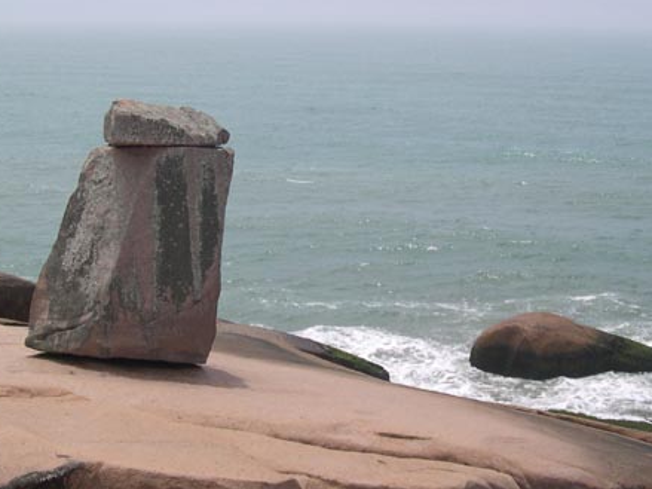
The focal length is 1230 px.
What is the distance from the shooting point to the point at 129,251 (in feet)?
43.9

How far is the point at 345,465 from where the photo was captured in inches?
432

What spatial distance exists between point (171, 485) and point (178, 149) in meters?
4.94

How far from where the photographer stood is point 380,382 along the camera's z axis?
16.8 m

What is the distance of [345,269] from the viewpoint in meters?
43.4

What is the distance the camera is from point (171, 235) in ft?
44.6

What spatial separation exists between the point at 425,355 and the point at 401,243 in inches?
589

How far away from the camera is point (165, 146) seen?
13488mm

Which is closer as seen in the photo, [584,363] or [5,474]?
[5,474]

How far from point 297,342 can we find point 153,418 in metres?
12.3

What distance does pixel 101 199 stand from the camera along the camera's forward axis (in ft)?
44.5

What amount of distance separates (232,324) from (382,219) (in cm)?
2950

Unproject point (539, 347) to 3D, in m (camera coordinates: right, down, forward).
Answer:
(5.15, 2.47, 30.03)

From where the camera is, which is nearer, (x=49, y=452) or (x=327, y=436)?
(x=49, y=452)

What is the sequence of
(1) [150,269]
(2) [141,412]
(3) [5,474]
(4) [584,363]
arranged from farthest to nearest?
(4) [584,363]
(1) [150,269]
(2) [141,412]
(3) [5,474]

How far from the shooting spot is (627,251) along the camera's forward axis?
46.1 metres

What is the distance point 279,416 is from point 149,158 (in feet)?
11.1

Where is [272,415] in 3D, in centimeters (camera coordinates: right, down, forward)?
(-52, 166, 1195)

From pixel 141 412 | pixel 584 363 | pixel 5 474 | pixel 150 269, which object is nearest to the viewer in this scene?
pixel 5 474

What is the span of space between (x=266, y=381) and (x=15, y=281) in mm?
9418

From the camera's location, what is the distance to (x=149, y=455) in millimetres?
9958

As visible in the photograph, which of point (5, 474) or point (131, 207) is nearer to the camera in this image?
point (5, 474)

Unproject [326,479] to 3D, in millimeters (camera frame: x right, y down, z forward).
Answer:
(-2, 2010, 10590)
